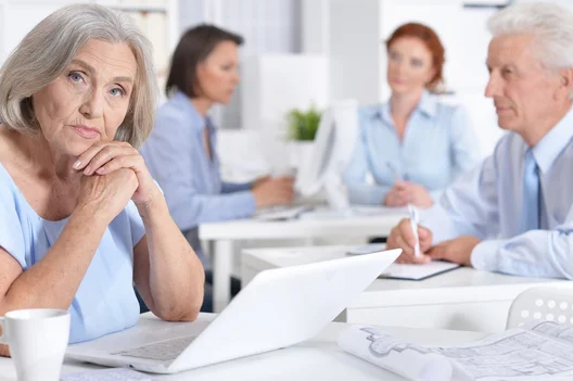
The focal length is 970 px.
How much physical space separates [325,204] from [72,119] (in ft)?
8.12

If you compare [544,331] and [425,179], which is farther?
[425,179]

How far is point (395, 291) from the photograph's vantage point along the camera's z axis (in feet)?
6.91

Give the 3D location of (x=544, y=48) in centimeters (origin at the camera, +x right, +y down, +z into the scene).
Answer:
(70, -39, 263)

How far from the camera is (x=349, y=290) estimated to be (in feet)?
4.75

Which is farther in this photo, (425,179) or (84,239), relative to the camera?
(425,179)

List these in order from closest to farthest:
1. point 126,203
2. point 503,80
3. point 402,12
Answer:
point 126,203
point 503,80
point 402,12

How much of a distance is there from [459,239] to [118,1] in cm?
405

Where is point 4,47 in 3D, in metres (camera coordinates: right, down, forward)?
(-1.77, -0.90, 6.07)

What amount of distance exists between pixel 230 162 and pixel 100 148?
439cm

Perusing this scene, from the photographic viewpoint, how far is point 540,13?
2.62 metres

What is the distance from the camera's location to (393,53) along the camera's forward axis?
448 cm

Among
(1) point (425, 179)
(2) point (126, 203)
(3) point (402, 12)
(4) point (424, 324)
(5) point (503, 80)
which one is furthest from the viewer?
(3) point (402, 12)

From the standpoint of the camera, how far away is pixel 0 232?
1570mm

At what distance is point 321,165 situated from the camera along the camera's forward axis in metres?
3.85

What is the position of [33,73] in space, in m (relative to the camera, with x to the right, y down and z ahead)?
(-0.44, -0.21, 1.70)

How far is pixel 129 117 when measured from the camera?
6.16 ft

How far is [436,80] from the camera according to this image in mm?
4562

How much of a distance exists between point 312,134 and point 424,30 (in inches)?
60.6

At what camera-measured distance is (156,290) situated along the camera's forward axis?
1766 mm

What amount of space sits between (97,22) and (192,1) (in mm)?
5498

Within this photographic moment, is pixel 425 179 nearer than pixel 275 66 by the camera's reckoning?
Yes

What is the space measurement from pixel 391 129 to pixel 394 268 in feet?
6.81
